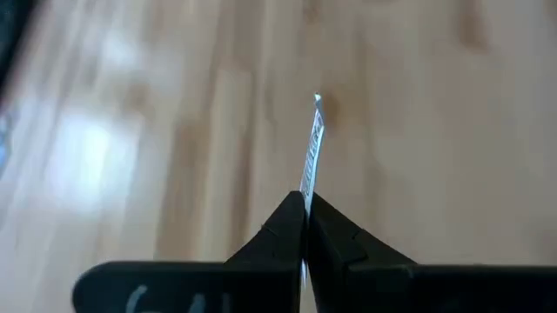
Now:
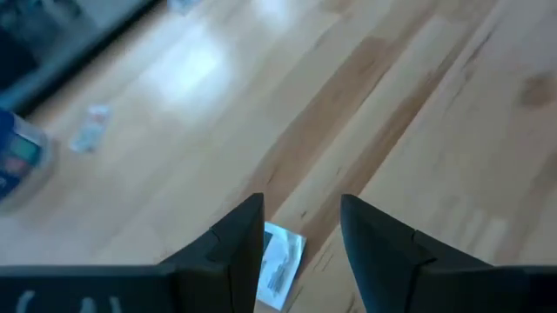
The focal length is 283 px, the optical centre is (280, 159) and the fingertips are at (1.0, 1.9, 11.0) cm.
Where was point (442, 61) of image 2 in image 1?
[248, 117]
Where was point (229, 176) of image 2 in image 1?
out of view
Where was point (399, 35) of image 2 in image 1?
[201, 107]
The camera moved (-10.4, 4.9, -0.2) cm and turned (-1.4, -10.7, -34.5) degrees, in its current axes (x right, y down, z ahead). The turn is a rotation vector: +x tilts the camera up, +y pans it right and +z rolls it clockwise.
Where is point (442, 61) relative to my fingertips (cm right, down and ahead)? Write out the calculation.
Match in image 1: (248, 117)
Lens distortion: small
With the camera's turn undone = (248, 117) rotated by (1.4, 10.7, 34.5) degrees = (330, 115)
Disparity in x = 330 − 442 = -112 px
Pixels from centre = 330 − 280 = 50 px
Depth = (focal length × move right − pixels from centre × move ahead) ÷ disparity = (283 × (-10.4) − 50 × (-0.2)) ÷ (-112) = (-2943.2 − (-10)) ÷ (-112) = -2933.2 ÷ (-112) = 26.2 cm
Right of the camera ≈ 15.2 cm
Down from the camera ≈ -9.2 cm
From the fingertips = (right, down, depth) − fingertips = (15.2, -9.2, 26.2) − (1.0, 1.9, 11.0) = (14.2, -11.1, 15.2) cm
Between the fingers? no
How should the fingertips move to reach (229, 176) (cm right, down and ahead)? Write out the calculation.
Match in image 1: out of view, so can't triangulate
Depth by eye ≈ 25.1 cm
Right of the camera = (x − centre x) × depth ÷ focal length = (229 − 280) × 25.1 ÷ 283 = -4.5 cm
Down from the camera = (y − centre y) × depth ÷ focal length = (176 − 159) × 25.1 ÷ 283 = 1.5 cm
From the fingertips = (right, down, depth) − fingertips = (-4.5, 1.5, 25.1) − (1.0, 1.9, 11.0) = (-5.5, -0.4, 14.1) cm
Between the fingers? no
